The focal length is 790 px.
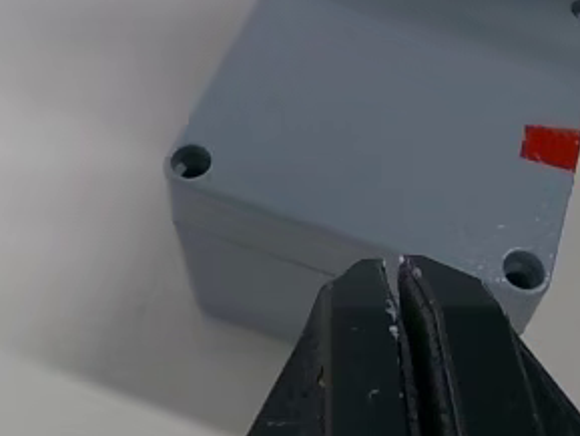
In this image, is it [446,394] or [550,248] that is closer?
[446,394]

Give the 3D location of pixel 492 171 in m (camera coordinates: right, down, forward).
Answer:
(0.036, -0.008, 0.140)

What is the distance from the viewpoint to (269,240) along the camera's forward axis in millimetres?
141

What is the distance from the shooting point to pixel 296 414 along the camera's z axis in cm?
6.7

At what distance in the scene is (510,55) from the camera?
0.154 meters

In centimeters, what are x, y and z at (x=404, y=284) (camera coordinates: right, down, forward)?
(1.2, 0.7, 8.4)

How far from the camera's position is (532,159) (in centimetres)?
14.1

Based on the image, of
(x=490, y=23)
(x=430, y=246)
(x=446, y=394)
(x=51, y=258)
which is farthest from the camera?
(x=51, y=258)

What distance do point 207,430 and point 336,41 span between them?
8.6 cm

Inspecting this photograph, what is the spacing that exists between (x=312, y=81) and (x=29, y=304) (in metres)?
0.087

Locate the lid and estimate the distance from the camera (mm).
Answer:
(398, 73), 152 mm

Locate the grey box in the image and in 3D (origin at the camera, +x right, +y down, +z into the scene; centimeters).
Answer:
[277,280], at (-0.2, 1.2, 15.2)

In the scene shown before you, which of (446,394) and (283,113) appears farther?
(283,113)

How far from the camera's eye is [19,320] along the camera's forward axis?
183mm

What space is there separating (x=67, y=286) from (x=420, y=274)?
12.4 centimetres

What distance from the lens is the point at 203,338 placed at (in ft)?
0.590

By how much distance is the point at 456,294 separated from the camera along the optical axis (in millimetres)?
78

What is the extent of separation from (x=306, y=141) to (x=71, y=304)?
0.249 ft

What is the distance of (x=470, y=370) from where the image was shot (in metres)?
0.068
